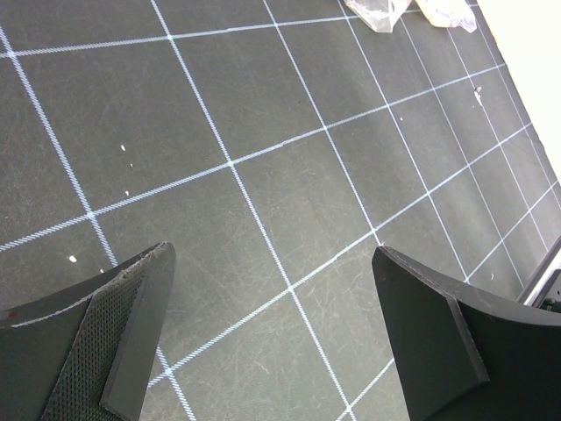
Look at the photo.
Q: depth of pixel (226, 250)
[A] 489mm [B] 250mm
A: B
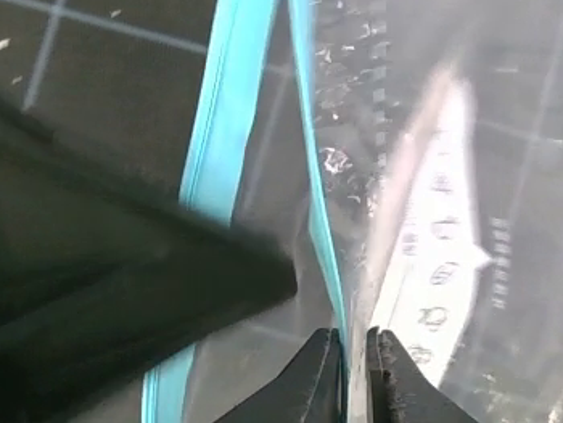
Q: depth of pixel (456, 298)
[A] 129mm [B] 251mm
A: B
